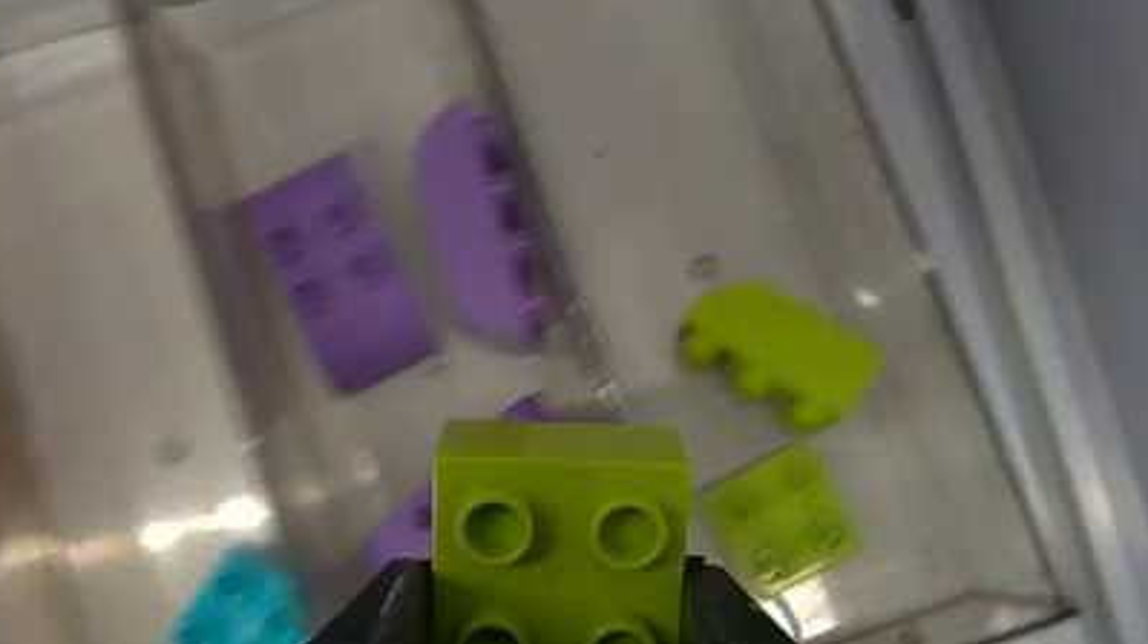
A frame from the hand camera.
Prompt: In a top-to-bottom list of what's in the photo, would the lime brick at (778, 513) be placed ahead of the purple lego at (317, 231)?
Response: no

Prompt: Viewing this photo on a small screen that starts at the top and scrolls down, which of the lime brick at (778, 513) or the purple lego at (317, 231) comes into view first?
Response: the purple lego

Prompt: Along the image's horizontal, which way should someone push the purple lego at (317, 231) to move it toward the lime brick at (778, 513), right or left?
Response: right

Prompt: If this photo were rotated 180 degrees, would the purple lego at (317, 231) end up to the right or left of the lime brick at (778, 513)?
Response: right

